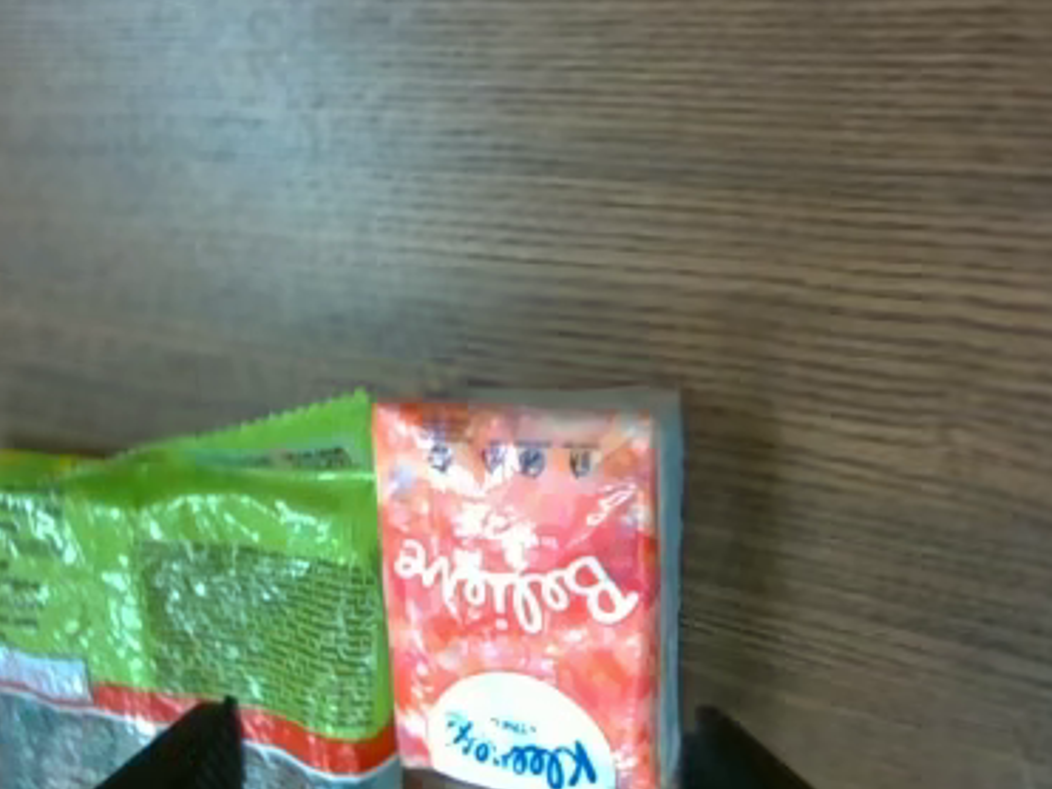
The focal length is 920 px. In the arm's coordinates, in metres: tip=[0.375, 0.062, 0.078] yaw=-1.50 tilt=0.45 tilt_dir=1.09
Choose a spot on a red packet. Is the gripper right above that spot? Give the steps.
Red packet: at (528, 489)
Going straight down, the gripper lands at: (602, 560)
Offset right in the picture ~ -0.013 m
Offset up in the picture ~ 0.011 m
Picture right, in the arm's axes = (cos(yaw), sin(yaw)) = (cos(-1.50), sin(-1.50)) = (0.071, -0.997)
Picture up, in the arm's axes = (-sin(yaw), cos(yaw)) = (0.997, 0.071)
Move = offset right * picture right + offset up * picture up = -0.013 * (0.071, -0.997) + 0.011 * (0.997, 0.071) = (0.010, 0.014) m
Target = tip + move = (0.375, 0.062) + (0.010, 0.014) = (0.385, 0.076) m
Length of the move = sqrt(0.010**2 + 0.014**2) = 0.017 m
Lined up (within 0.02 m)? 0.017 < 0.02, so yes
